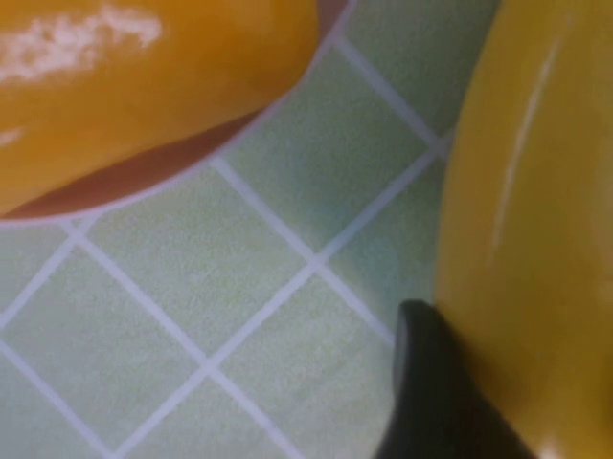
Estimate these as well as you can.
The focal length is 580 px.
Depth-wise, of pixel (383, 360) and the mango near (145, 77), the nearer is the mango near (145, 77).
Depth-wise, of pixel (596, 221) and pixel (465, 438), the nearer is pixel (465, 438).
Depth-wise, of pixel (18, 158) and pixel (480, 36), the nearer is pixel (18, 158).
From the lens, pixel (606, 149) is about 3.7 inches away.
